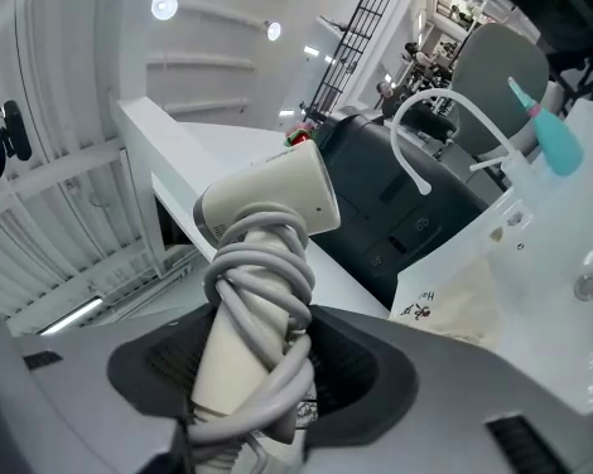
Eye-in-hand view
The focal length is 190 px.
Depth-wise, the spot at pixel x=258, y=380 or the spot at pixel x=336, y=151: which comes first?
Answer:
spot at pixel x=258, y=380
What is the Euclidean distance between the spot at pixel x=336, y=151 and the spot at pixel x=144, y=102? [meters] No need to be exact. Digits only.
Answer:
1.4
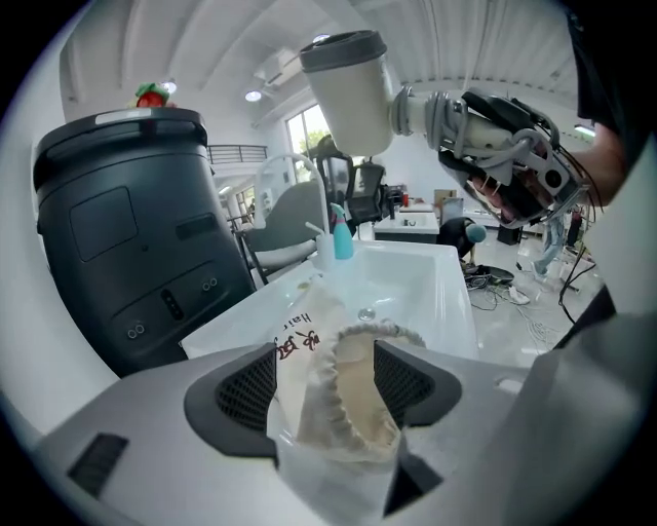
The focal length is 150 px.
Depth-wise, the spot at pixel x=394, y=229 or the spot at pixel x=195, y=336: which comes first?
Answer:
spot at pixel x=195, y=336
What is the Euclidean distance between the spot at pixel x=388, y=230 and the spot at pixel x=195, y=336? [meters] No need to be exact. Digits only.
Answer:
1.1
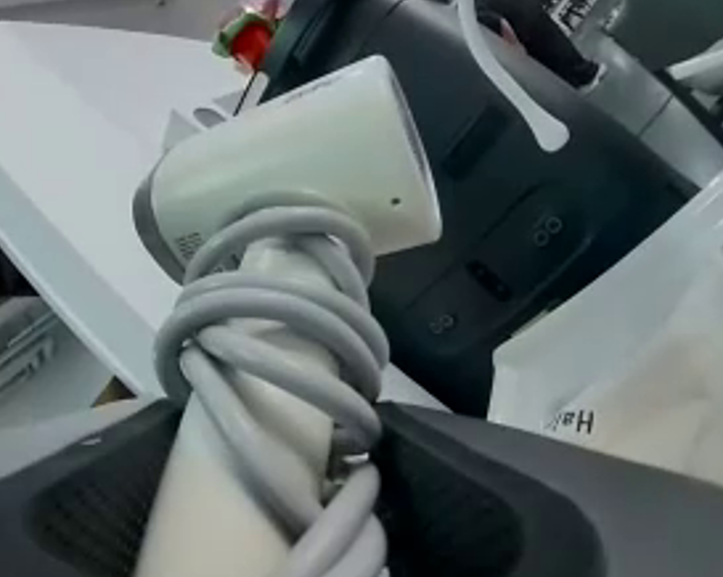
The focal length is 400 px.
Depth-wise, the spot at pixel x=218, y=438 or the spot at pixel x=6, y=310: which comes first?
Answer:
spot at pixel x=218, y=438
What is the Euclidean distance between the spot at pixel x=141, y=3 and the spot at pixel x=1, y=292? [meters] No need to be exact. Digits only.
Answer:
4.5
